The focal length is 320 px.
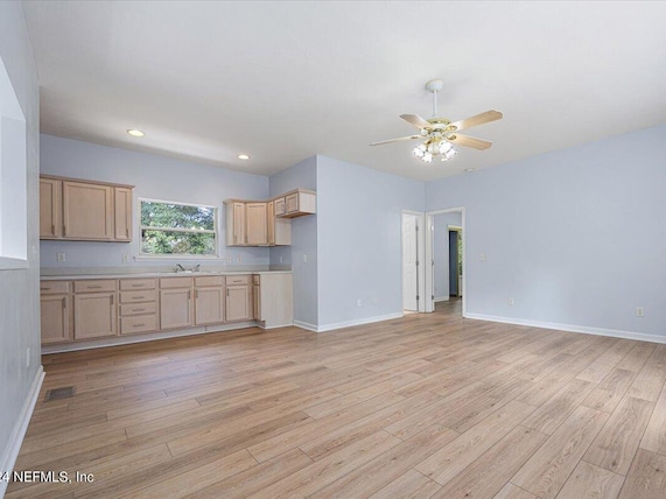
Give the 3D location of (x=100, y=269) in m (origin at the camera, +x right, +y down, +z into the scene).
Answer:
(-3.33, 0.29, 4.67)

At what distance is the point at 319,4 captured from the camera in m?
2.11

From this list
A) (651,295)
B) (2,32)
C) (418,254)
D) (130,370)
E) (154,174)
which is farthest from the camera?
(418,254)

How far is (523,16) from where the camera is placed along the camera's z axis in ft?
7.16

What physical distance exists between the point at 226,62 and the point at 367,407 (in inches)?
118

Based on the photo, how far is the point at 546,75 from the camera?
112 inches

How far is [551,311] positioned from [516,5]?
14.5 feet

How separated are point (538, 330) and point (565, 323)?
0.42 metres

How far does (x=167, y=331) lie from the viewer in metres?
4.76

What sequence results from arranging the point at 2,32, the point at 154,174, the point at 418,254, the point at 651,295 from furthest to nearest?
the point at 418,254
the point at 154,174
the point at 651,295
the point at 2,32

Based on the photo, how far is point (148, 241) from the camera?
16.8 feet

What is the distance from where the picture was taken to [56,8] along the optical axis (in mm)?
2187

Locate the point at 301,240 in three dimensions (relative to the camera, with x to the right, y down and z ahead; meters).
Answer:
(-0.53, -0.15, 5.39)

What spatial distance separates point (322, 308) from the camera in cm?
500

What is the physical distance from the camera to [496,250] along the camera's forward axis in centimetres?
562

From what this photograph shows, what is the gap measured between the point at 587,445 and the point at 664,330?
342 cm

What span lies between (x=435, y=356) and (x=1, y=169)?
412 cm

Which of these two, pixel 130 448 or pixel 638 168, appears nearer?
pixel 130 448

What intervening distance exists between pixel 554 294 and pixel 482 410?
354 centimetres

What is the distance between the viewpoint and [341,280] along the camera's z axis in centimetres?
529

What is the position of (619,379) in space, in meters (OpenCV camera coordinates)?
(2.58, 1.17, 2.82)

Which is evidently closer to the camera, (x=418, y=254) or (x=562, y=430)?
(x=562, y=430)
